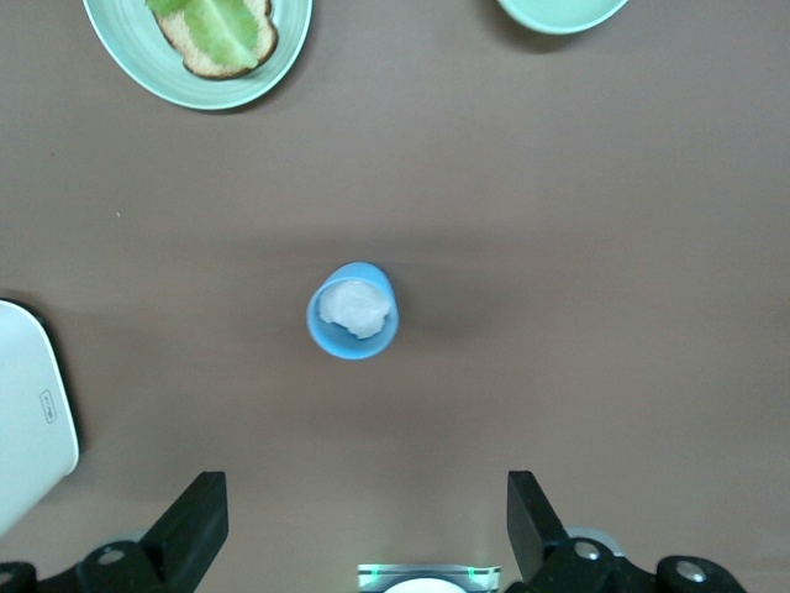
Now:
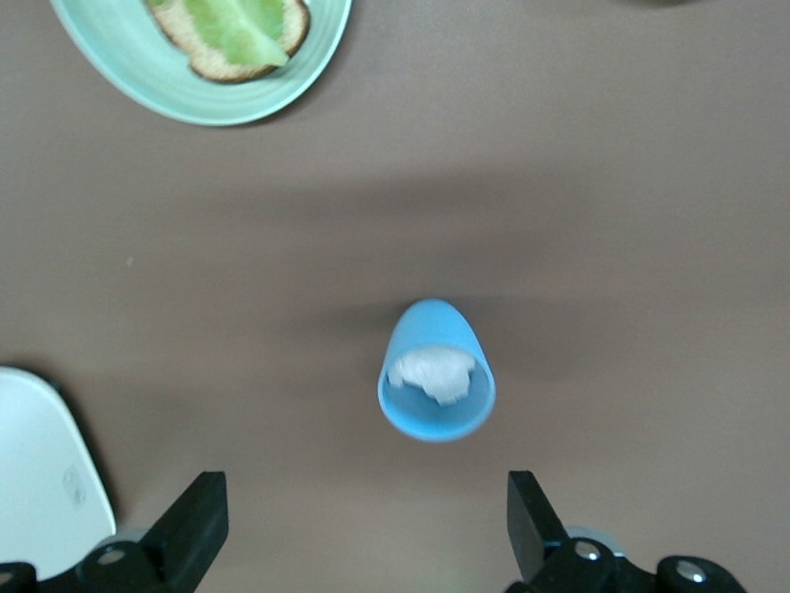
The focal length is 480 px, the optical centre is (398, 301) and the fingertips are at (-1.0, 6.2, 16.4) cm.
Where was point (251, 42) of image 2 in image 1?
[231, 49]
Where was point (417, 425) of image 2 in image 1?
[337, 348]
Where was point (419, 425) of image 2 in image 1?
[338, 349]
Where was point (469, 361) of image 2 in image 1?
[385, 307]
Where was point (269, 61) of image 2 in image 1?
[244, 63]
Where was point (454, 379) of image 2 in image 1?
[373, 322]
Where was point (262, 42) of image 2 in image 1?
[239, 50]
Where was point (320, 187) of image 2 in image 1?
[278, 165]
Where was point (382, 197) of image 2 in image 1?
[326, 177]
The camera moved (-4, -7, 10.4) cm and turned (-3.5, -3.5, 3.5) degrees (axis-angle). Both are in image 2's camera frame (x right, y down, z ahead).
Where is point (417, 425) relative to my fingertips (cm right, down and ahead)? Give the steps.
Match in image 1: (337, 348)
Lens distortion: small
Corrected for the turn = (337, 348) rotated by (3.5, 3.5, -3.5) degrees = (369, 321)
Disparity in y = 321 − 425 = -104 px
Pixels from centre = 321 − 301 = 20 px
Depth = (focal length × move down − pixels from centre × move ahead) ÷ disparity = (480 × (-7) − 20 × 10.4) ÷ (-104) = (-3360 − 208) ÷ (-104) = -3568 ÷ (-104) = 34.3 cm
Right of the camera = (x − centre x) × depth ÷ focal length = (417 − 398) × 34.3 ÷ 480 = 1.4 cm
Down from the camera = (y − centre y) × depth ÷ focal length = (425 − 301) × 34.3 ÷ 480 = 8.9 cm
Offset = (right, down, depth) − fingertips = (1.4, 8.9, 34.3) − (-1.0, 6.2, 16.4) = (2.4, 2.7, 17.9) cm
Between the fingers? no
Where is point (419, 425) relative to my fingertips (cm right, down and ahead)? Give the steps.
Match in image 1: (338, 349)
Lens distortion: small
Corrected for the turn = (338, 349) rotated by (3.5, 3.5, -3.5) degrees = (370, 322)
Disparity in y = 322 − 425 = -103 px
Pixels from centre = 322 − 301 = 21 px
Depth = (focal length × move down − pixels from centre × move ahead) ÷ disparity = (480 × (-7) − 21 × 10.4) ÷ (-103) = (-3360 − 218.4) ÷ (-103) = -3578.4 ÷ (-103) = 34.7 cm
Right of the camera = (x − centre x) × depth ÷ focal length = (419 − 398) × 34.7 ÷ 480 = 1.5 cm
Down from the camera = (y − centre y) × depth ÷ focal length = (425 − 301) × 34.7 ÷ 480 = 9.0 cm
Offset = (right, down, depth) − fingertips = (1.5, 9.0, 34.7) − (-1.0, 6.2, 16.4) = (2.5, 2.8, 18.3) cm
Between the fingers? no
